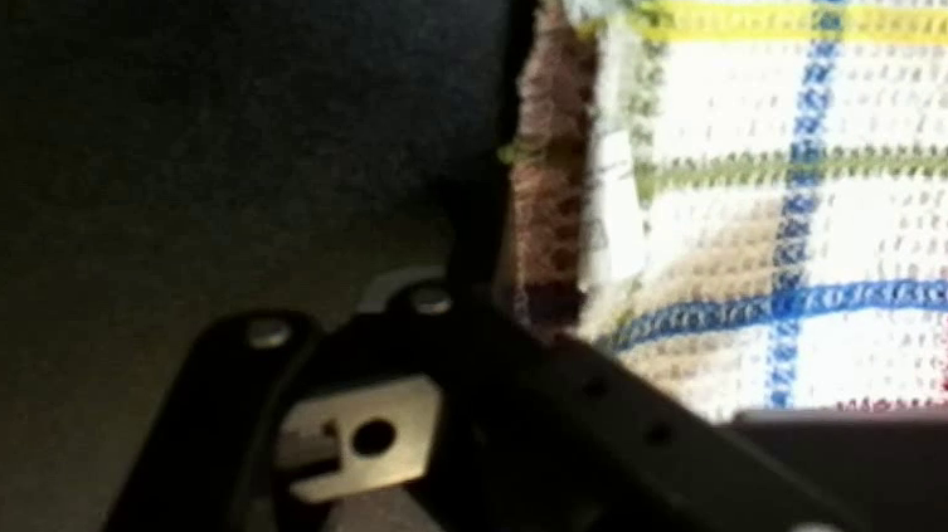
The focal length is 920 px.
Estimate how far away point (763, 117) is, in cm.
17.7
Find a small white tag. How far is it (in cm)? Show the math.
Pixel: (612, 211)
Edge pixels: (613, 281), (618, 129)
Size in pixels = √((618 - 613)² + (281 - 129)²) = 152 px
Real size ≈ 2.7 cm
Depth = focal length · real size / size in pixels = 920 · 2.7 / 152 = 16.3 cm
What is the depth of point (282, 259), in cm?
15.2
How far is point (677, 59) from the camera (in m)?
0.165
